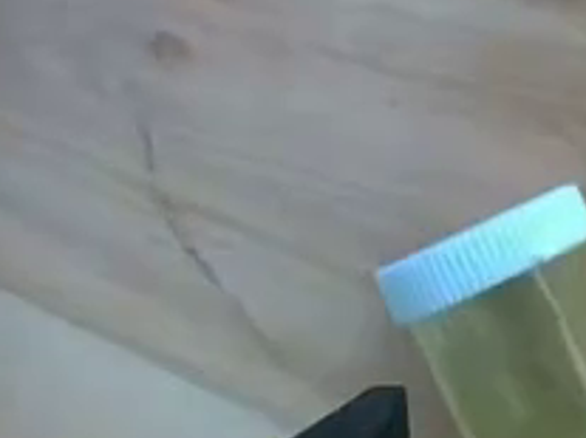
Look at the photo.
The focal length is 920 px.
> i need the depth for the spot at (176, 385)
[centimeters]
15.2 centimeters
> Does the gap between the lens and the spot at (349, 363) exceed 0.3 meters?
no
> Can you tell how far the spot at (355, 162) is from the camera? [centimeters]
13.5 centimeters
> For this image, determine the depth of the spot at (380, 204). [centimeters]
13.3 centimeters
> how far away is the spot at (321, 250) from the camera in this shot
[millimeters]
138 millimeters
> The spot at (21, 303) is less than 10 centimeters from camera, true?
no
